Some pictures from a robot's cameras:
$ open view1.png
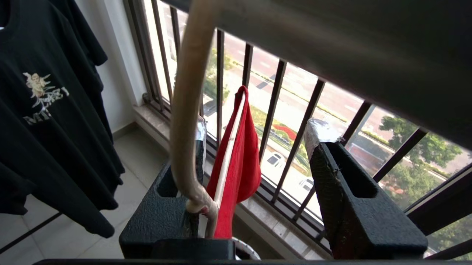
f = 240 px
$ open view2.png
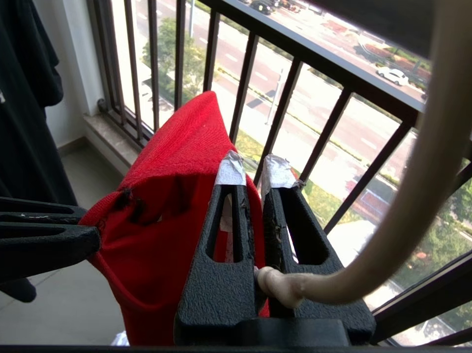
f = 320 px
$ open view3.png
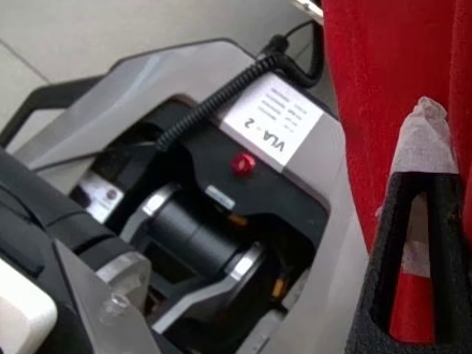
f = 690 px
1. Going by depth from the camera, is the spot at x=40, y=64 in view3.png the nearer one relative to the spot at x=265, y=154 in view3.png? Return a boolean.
false
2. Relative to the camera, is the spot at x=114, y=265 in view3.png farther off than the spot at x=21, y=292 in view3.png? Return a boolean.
true
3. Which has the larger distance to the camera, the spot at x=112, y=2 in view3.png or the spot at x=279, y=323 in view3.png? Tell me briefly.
The spot at x=112, y=2 in view3.png is farther.
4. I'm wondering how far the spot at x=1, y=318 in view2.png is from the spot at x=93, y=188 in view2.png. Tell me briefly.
Roughly 0.68 metres.
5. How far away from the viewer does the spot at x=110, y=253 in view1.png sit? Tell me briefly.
1.27 metres from the camera.
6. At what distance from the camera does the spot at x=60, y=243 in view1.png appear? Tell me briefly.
Estimated at 1.29 metres.
